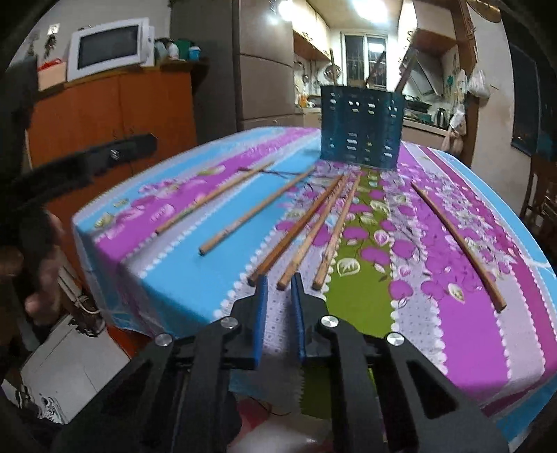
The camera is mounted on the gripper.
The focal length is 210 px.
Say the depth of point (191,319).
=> Roughly 11.8 cm.
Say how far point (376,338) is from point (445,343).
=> 6.6 cm or so.
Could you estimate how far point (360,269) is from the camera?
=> Somewhere near 14.4 cm.
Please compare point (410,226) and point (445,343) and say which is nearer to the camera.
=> Pretty sure it's point (445,343).
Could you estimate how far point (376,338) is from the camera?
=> Around 7.1 cm.
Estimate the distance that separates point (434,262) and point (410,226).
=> Looks like 5.4 cm.
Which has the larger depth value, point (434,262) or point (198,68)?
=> Point (198,68) is the more distant one.
